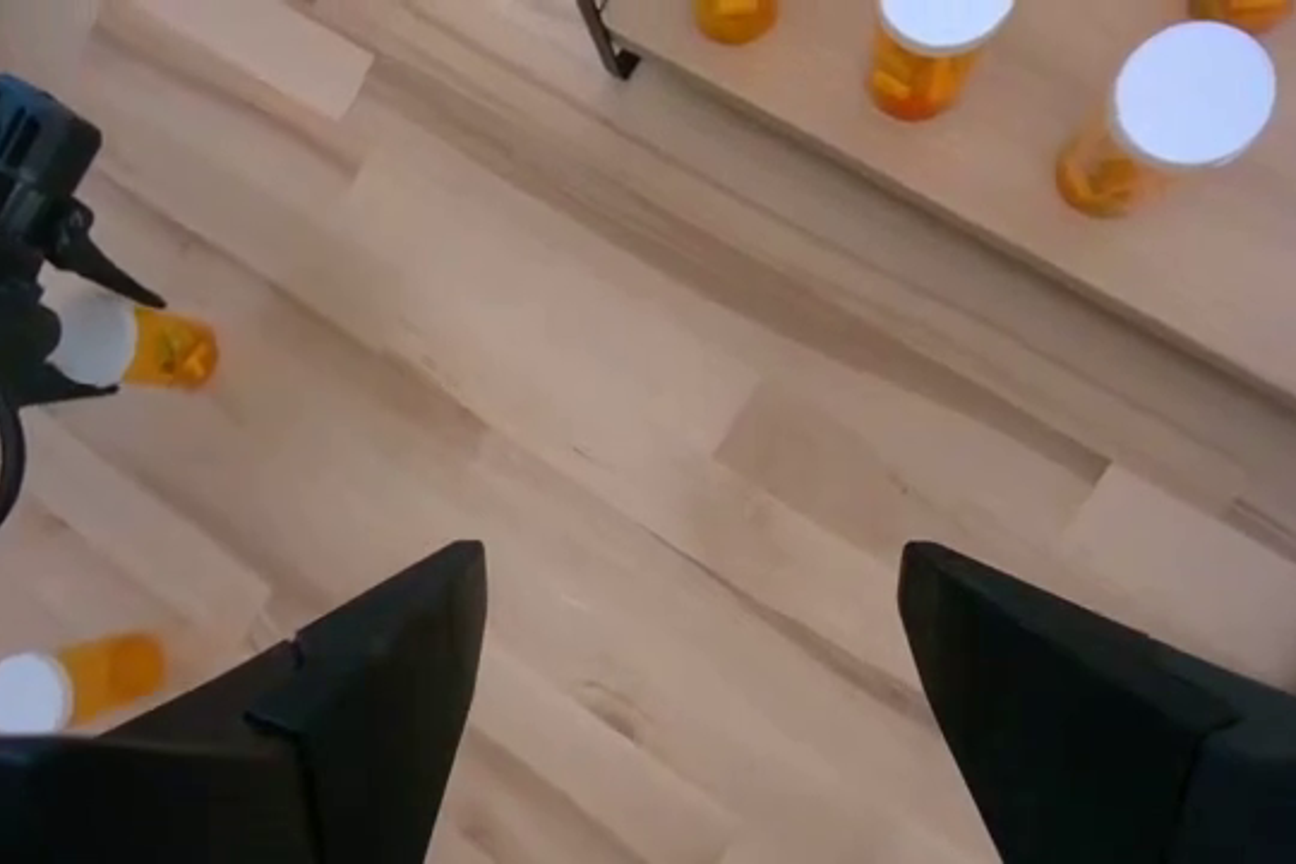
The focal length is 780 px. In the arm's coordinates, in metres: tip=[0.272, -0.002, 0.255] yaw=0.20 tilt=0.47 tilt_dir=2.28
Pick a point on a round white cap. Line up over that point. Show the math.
Round white cap: at (27, 692)
Where the gripper would land: (785, 504)
Offset right in the image ≈ -0.357 m
Offset up in the image ≈ -0.093 m
Image right, in the arm's axes = (cos(yaw), sin(yaw)) = (cos(0.20), sin(0.20)) = (0.980, 0.199)
Image up, in the arm's axes = (-sin(yaw), cos(yaw)) = (-0.199, 0.980)
Move = offset right · image right + offset up · image up = -0.357 · (0.980, 0.199) + (-0.093) · (-0.199, 0.980) = (-0.331, -0.162) m
Target = tip + move = (0.272, -0.002) + (-0.331, -0.162) = (-0.059, -0.164) m
Distance to move = √((-0.331)² + (-0.162)²) = 0.369 m
Already lined up (within 0.02 m)? 0.369 ≥ 0.02, so no
